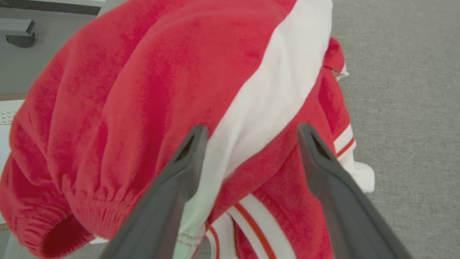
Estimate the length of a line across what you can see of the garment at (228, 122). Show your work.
Real span ≈ 20.7 cm
Opposite edges: (13, 120), (349, 124)
Span in pixels = √((349 - 13)² + (124 - 120)²) = 336 px
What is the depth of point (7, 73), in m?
0.544
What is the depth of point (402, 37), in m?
0.226
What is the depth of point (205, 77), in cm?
11.0
